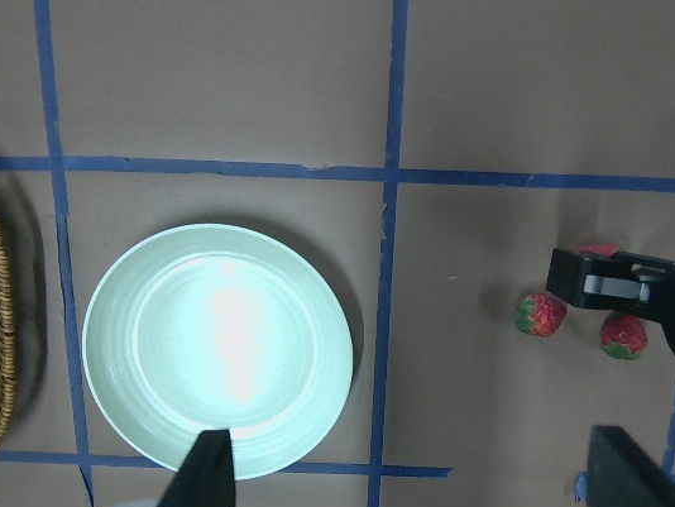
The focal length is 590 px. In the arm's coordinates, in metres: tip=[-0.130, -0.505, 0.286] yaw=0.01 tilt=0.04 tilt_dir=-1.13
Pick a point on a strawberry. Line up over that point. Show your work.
Strawberry: at (540, 312)
Where the gripper would land: (384, 260)
Gap right in the image ≈ 0.109 m
Gap up in the image ≈ -0.035 m
Image right, in the arm's axes = (cos(yaw), sin(yaw)) = (cos(0.01), sin(0.01)) = (1.000, 0.010)
Image up, in the arm's axes = (-sin(yaw), cos(yaw)) = (-0.010, 1.000)
Move = gap right · image right + gap up · image up = 0.109 · (1.000, 0.010) + (-0.035) · (-0.010, 1.000) = (0.109, -0.034) m
Goal = tip + move = (-0.130, -0.505) + (0.109, -0.034) = (-0.021, -0.539) m
Length of the move = √(0.109² + (-0.034)²) = 0.114 m
Already lined up (within 0.02 m)? 0.114 ≥ 0.02, so no
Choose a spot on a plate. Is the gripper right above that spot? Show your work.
Plate: at (214, 329)
Where the gripper would land: (384, 260)
Gap right in the image ≈ -0.129 m
Gap up in the image ≈ -0.049 m
Image right, in the arm's axes = (cos(yaw), sin(yaw)) = (cos(0.01), sin(0.01)) = (1.000, 0.010)
Image up, in the arm's axes = (-sin(yaw), cos(yaw)) = (-0.010, 1.000)
Move = gap right · image right + gap up · image up = -0.129 · (1.000, 0.010) + (-0.049) · (-0.010, 1.000) = (-0.129, -0.050) m
Goal = tip + move = (-0.130, -0.505) + (-0.129, -0.050) = (-0.259, -0.555) m
Length of the move = √((-0.129)² + (-0.050)²) = 0.138 m
Lined up (within 0.02 m)? 0.138 ≥ 0.02, so no
